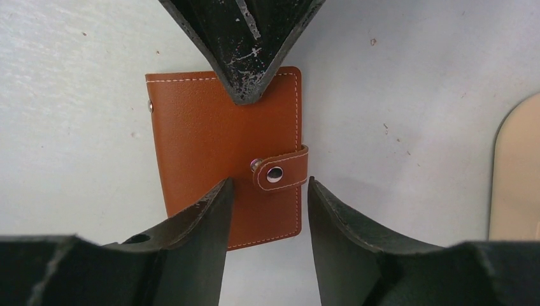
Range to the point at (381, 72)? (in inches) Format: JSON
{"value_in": 6.9}
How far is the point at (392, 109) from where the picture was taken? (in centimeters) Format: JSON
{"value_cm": 18.6}
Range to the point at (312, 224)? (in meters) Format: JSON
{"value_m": 0.124}
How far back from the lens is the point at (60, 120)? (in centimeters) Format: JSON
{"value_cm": 13.8}
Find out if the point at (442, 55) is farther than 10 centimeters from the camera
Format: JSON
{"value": true}
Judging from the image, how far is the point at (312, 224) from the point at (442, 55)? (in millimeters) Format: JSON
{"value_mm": 150}
